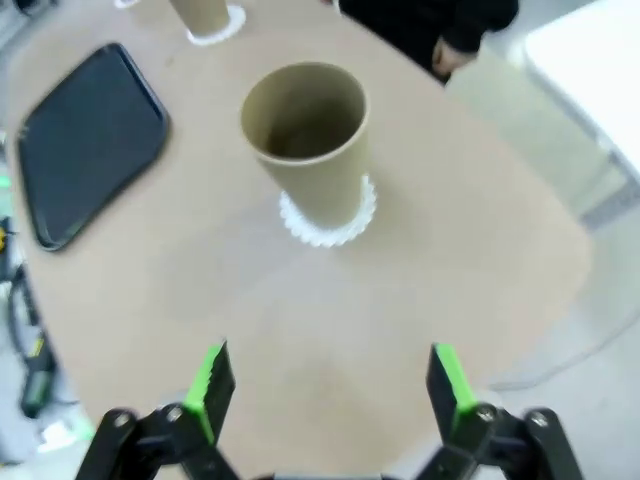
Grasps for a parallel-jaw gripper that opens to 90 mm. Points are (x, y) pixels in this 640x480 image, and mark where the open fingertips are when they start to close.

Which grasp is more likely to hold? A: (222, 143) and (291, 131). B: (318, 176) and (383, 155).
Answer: A

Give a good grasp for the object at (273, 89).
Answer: [[247, 167], [376, 147]]

